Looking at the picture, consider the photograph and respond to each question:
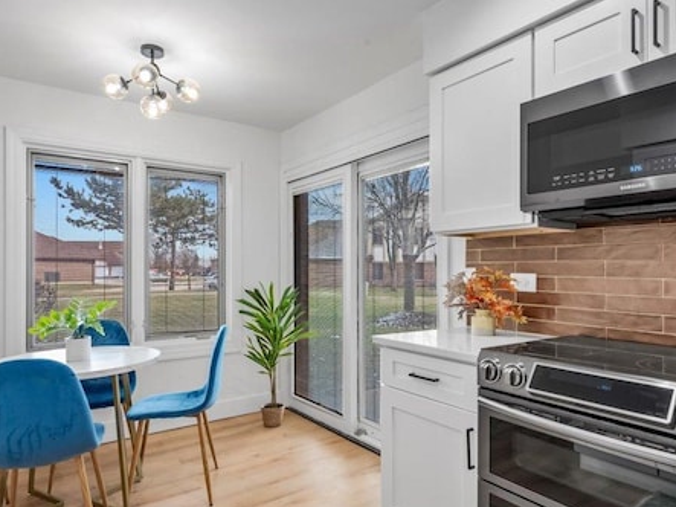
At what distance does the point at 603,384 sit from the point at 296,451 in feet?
7.94

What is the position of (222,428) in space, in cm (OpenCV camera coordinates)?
(-93, 141, 374)

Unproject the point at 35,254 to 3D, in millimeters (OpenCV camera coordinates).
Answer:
(-2171, 12, 3395)

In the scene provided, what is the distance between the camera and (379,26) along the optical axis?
2.57 metres

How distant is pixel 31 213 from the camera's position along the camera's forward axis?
3373mm

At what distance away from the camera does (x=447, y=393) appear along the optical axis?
183cm

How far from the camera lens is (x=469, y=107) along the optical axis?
2.15 m

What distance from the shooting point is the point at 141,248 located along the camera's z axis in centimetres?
372

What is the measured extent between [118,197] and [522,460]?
11.1ft

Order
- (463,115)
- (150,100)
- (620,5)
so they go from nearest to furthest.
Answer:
(620,5) < (463,115) < (150,100)

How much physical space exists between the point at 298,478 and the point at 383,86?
2.59 m

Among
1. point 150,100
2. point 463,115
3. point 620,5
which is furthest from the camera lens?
point 150,100

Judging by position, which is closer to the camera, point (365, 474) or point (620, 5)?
point (620, 5)

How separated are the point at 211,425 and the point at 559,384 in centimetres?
313

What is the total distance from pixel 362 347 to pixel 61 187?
8.29 feet

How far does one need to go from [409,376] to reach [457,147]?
1.06 m

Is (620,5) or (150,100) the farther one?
(150,100)

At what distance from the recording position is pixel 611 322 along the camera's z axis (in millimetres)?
1938

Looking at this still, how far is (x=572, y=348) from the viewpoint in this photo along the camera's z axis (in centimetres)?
167

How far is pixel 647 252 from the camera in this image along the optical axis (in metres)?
1.83

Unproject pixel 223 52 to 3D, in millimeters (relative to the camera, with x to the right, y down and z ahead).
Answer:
(-680, -1186, 2873)

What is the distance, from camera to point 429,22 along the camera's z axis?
2361mm
